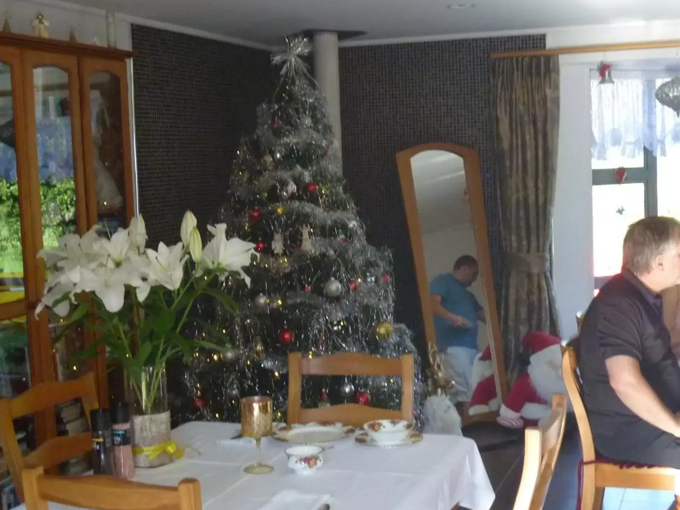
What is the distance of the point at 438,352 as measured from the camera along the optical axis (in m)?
5.46

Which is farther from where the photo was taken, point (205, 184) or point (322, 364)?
point (205, 184)

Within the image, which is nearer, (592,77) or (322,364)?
(322,364)

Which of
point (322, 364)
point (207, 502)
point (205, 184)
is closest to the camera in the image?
point (207, 502)

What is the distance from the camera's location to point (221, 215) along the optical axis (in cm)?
464

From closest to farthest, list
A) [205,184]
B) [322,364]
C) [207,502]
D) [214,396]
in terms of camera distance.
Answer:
1. [207,502]
2. [322,364]
3. [214,396]
4. [205,184]

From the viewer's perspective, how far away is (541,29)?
5.58 meters

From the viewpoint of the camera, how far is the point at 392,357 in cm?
450

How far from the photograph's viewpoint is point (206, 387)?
4480 millimetres

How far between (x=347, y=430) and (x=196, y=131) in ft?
9.30

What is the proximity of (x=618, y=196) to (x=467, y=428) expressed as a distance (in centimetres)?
170

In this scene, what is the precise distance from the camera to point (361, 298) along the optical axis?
4.57 metres

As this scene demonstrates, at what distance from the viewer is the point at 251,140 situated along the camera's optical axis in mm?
4786

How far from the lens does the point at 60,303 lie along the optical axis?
2419 millimetres

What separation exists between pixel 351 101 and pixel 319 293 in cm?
181

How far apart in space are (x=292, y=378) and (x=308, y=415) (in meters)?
0.14

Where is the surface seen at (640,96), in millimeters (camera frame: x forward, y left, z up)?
(5547, -1734, 915)

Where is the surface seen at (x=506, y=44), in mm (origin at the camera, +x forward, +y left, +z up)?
(5678, -981, 1240)

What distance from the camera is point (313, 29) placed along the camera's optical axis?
5.26 metres

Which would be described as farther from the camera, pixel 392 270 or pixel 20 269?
pixel 392 270

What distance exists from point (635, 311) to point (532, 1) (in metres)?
1.97

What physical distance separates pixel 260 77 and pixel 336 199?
5.02 ft

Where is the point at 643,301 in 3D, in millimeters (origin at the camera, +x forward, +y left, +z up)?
(3224, -1015, -157)
